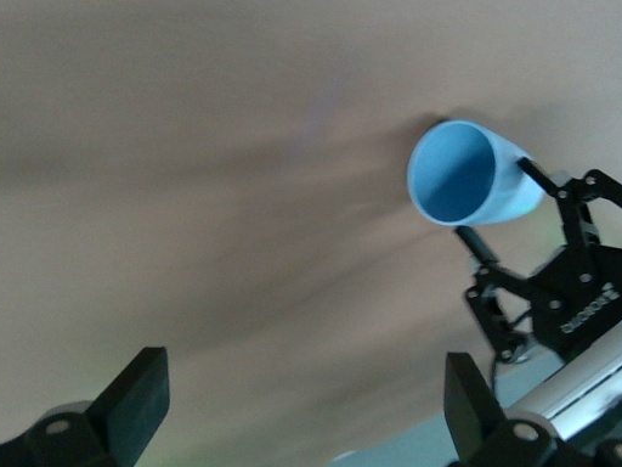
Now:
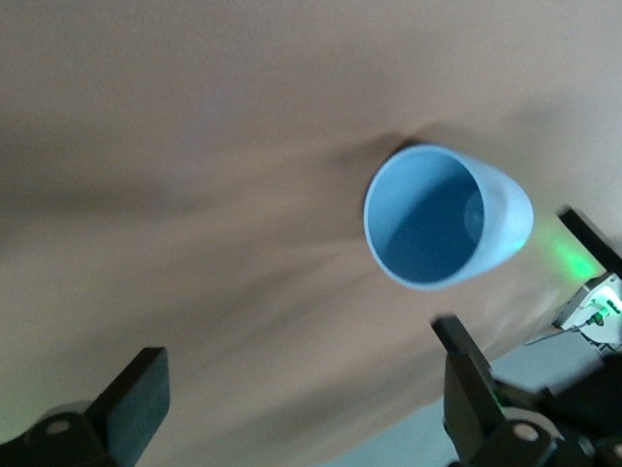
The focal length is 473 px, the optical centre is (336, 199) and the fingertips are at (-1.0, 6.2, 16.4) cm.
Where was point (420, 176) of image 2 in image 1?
[455, 144]
